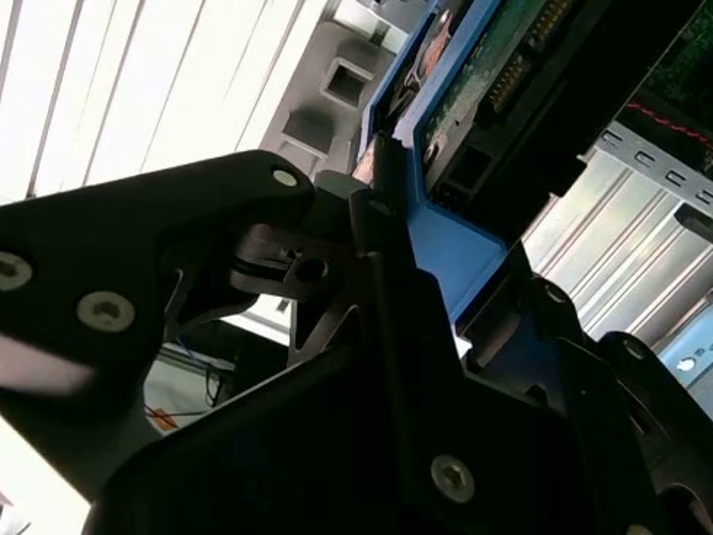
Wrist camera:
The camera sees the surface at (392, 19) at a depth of 0.254 metres.
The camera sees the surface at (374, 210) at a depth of 0.115 metres.
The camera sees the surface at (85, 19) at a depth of 0.424 metres.
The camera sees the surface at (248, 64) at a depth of 0.436 metres.
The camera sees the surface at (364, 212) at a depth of 0.112 metres.
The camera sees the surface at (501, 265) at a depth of 0.139 metres.
